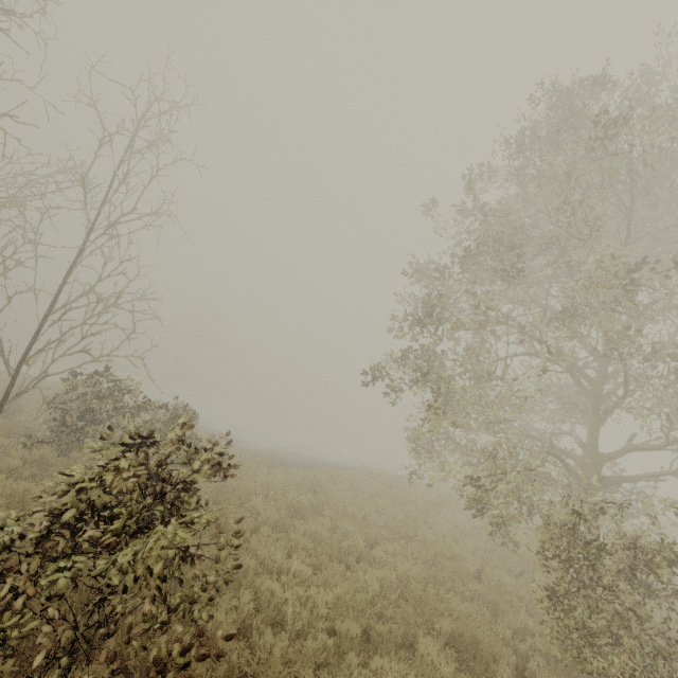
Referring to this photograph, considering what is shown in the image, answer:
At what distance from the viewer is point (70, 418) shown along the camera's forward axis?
9.41 metres

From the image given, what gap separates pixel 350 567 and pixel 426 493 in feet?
30.9

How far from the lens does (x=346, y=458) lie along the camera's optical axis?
923 inches

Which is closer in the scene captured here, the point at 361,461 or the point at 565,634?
the point at 565,634

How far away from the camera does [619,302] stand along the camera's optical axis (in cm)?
750

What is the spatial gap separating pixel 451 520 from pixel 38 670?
38.8 feet

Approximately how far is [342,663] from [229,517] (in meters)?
3.85

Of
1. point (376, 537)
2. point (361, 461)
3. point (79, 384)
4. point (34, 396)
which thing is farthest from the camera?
point (361, 461)

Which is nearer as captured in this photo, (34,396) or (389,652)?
(389,652)

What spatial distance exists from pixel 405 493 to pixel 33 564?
12920 mm

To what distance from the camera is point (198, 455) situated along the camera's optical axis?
4.46 m

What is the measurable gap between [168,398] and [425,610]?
3378 cm

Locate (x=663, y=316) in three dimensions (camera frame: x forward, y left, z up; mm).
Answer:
(7445, -7131, 500)

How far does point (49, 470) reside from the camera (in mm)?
8609

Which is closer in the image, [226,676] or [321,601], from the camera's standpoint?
[226,676]

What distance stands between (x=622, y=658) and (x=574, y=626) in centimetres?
60

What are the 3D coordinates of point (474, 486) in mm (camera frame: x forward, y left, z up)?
(7184, -2862, -3132)

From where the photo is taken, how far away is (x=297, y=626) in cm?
520

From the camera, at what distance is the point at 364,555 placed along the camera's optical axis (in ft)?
26.0

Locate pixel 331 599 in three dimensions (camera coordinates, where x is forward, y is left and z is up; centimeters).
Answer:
(543, 13, -417)

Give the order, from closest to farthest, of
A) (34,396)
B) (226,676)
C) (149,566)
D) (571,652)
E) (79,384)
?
(149,566) < (226,676) < (571,652) < (79,384) < (34,396)

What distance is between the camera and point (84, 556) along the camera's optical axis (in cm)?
348
